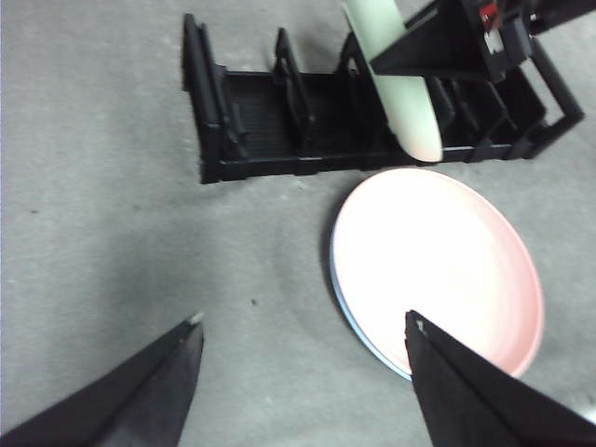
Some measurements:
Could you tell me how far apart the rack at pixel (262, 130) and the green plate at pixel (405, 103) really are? Just about 6.0 inches.
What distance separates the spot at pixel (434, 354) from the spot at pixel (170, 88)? About 15.3 inches apart.
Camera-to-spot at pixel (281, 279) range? About 14.1 inches from the camera.
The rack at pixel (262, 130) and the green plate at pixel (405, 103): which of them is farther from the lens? The rack sits farther back.
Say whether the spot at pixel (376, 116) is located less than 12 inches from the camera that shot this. no
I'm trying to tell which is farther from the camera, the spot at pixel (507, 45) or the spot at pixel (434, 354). The spot at pixel (507, 45) sits farther back.
